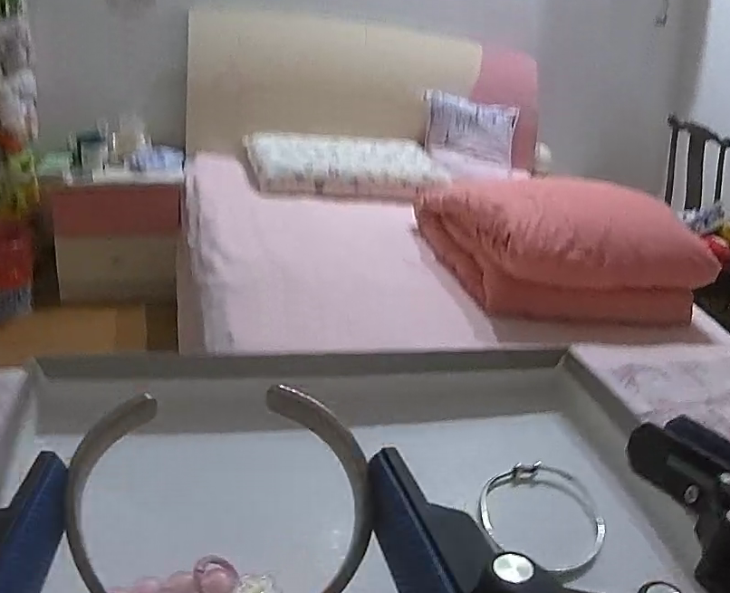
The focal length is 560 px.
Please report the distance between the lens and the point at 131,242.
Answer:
around 176.4 cm
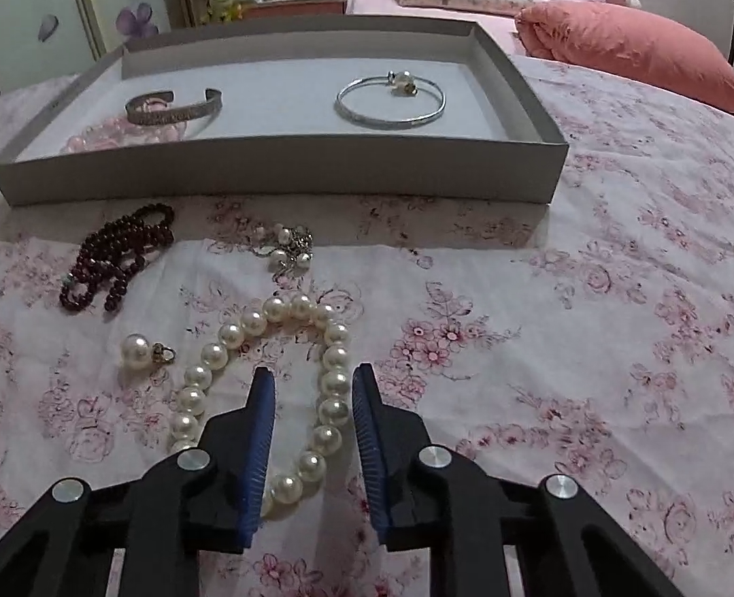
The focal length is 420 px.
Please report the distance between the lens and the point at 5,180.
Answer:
around 17.8 cm
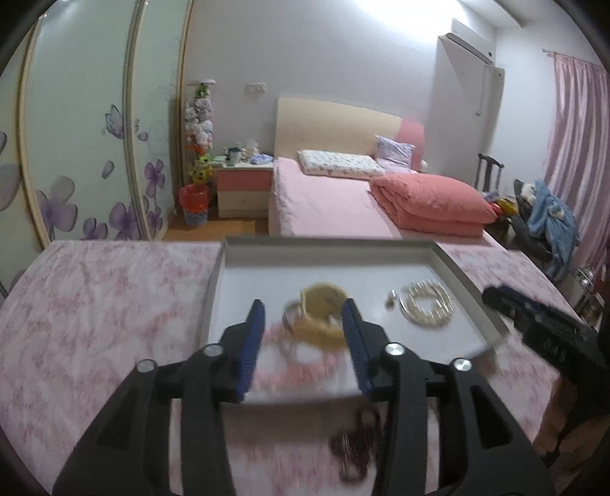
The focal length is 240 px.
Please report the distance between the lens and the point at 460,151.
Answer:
around 224.0 cm
